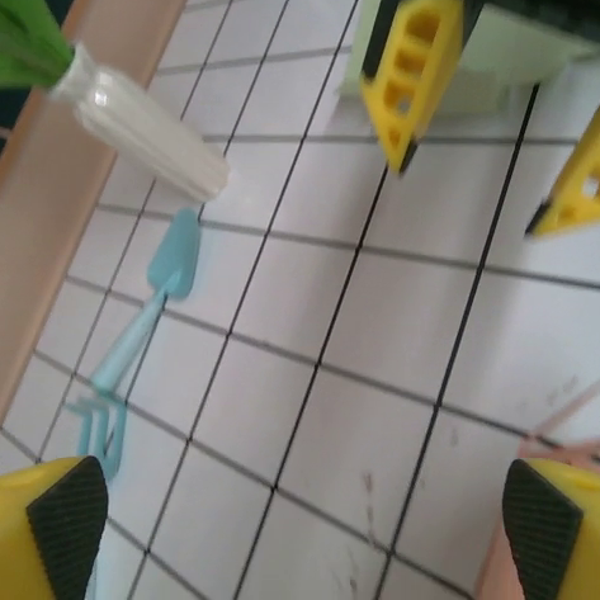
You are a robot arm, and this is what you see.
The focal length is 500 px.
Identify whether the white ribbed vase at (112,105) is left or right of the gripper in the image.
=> left
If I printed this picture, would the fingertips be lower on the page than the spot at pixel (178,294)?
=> yes
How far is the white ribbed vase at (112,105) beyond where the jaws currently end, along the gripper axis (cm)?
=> 36.7 centimetres
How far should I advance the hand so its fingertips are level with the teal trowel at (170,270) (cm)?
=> 40.4 centimetres
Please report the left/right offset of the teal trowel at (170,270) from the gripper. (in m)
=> left by 0.133 metres
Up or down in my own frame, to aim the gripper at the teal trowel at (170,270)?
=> down
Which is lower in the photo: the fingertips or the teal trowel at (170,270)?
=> the fingertips
